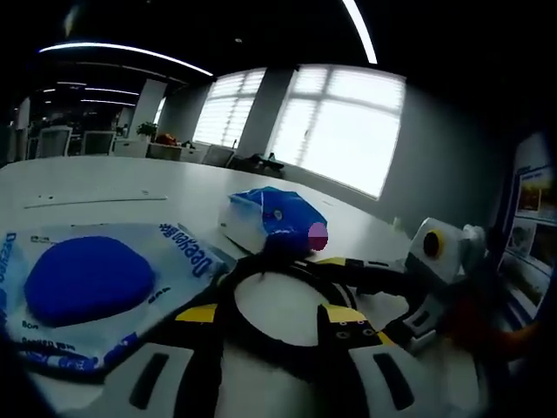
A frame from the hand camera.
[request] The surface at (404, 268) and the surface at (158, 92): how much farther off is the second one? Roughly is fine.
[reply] about 349 cm
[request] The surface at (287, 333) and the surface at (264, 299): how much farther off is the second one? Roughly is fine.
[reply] about 3 cm
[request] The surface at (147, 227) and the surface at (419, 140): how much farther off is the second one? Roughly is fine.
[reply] about 135 cm
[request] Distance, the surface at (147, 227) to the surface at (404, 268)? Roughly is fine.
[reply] about 28 cm
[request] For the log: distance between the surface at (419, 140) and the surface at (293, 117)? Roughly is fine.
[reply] about 182 cm
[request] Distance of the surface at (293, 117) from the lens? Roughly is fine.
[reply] about 249 cm
